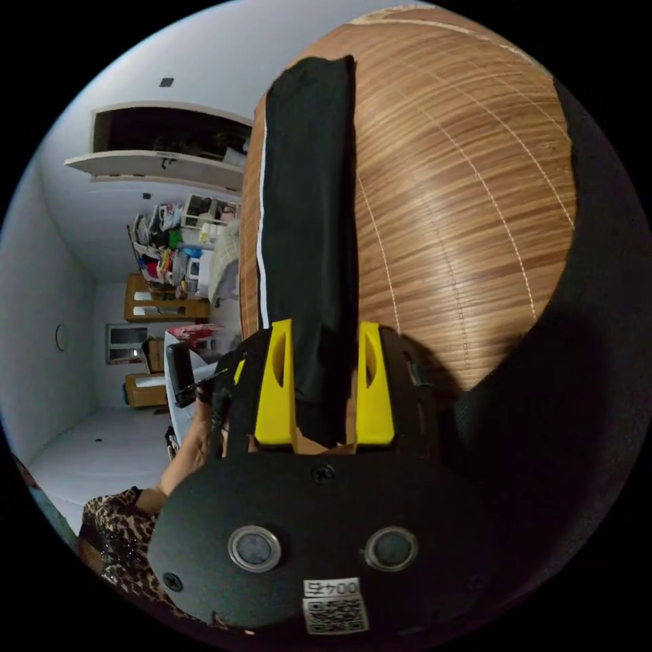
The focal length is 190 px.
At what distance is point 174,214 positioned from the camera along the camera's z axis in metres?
2.320
